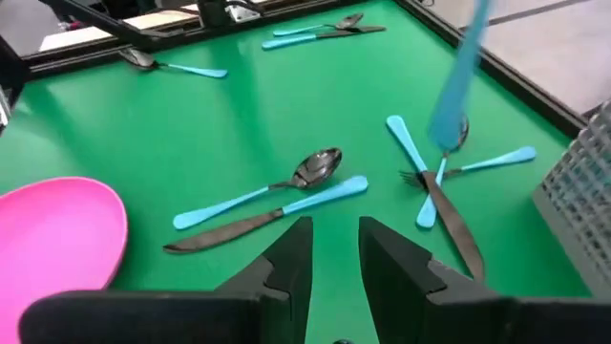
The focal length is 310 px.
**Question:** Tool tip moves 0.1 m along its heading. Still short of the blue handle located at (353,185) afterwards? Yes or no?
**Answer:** yes

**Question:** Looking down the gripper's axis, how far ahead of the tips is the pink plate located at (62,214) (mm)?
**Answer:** 211 mm

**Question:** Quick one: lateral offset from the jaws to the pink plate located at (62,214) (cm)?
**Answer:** left by 28.8 cm

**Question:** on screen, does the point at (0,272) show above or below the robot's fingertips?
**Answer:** below

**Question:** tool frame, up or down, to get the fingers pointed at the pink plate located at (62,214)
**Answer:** down

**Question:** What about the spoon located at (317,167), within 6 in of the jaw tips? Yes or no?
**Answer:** no

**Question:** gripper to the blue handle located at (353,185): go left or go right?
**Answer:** right

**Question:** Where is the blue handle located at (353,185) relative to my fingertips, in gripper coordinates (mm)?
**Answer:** right by 42 mm, then down by 81 mm, then forward by 228 mm

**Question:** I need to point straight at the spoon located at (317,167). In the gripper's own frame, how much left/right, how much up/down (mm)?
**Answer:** right by 1 mm, then down by 62 mm

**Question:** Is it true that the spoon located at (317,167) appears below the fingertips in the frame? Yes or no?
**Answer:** no

